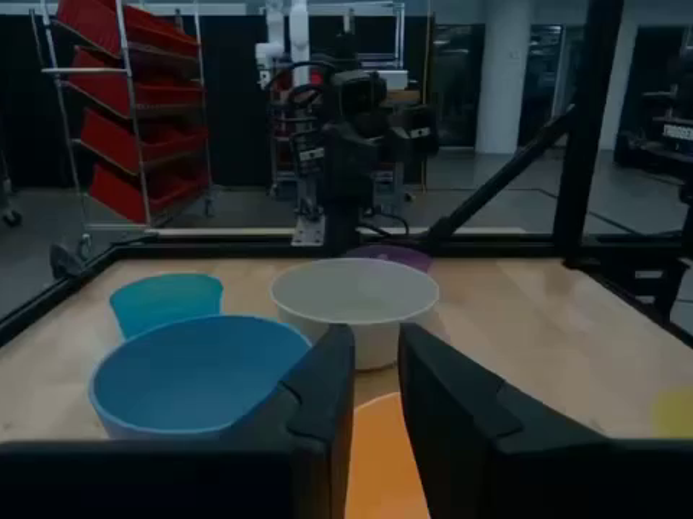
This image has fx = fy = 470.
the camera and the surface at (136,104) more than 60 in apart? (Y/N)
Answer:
Y
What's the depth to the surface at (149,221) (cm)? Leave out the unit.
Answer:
296.7
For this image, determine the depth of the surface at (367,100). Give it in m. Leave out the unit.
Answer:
0.571
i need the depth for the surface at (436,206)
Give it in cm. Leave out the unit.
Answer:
374.0
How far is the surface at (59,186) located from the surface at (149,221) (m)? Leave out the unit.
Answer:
2.109
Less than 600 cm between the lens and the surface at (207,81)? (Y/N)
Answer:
Y
